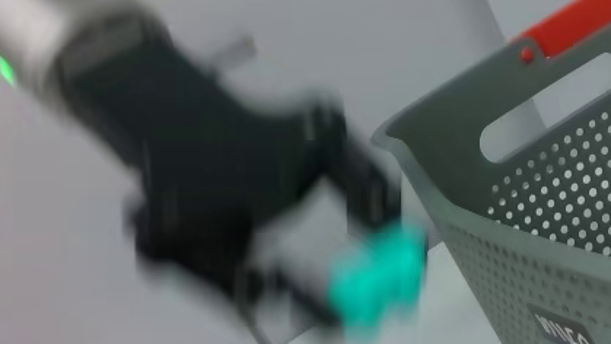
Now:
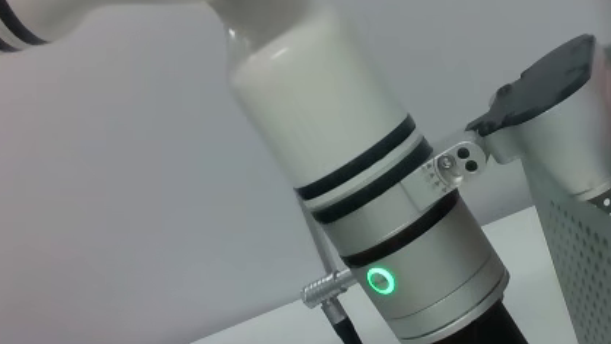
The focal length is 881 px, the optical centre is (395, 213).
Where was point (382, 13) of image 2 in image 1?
[262, 77]
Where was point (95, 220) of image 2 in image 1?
[7, 342]
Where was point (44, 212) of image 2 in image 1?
out of view
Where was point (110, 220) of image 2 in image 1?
[22, 339]
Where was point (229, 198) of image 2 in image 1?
[143, 291]
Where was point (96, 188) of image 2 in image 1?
[2, 308]
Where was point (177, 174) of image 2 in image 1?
[83, 276]
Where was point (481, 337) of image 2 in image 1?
moved
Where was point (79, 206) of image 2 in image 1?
out of view
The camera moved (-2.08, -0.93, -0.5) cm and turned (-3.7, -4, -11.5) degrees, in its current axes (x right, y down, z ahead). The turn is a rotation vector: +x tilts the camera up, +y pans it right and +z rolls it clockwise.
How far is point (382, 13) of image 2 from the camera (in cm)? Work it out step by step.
Match in image 1: (262, 77)
Lens distortion: small
With the camera's turn undone = (262, 77) rotated by (3.7, 4, 11.5) degrees = (358, 2)
Parallax in x = 358 - 382 = -24 px
Pixels from centre = 358 - 395 = -37 px
Depth = (focal length * move right - pixels from centre * move ahead) / parallax = (881 * (-2.08) - (-37) * (-0.5)) / (-24) = (-1832.48 - 18.5) / (-24) = -1850.98 / (-24) = 77.1 cm
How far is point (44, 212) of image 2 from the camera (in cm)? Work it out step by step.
Match in image 1: out of view, so can't triangulate
Depth ~ 78.3 cm
